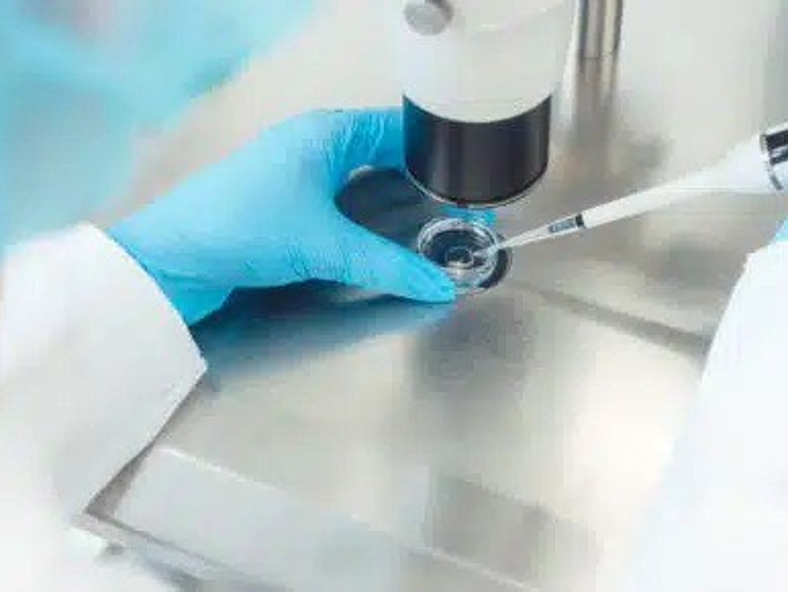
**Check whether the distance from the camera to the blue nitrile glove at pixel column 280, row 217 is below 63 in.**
yes

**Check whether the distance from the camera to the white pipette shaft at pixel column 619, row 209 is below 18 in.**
no

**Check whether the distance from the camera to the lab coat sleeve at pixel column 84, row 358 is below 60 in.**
yes

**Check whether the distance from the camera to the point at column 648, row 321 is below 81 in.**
yes

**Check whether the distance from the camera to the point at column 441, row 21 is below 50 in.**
yes

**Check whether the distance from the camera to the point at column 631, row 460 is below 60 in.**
yes

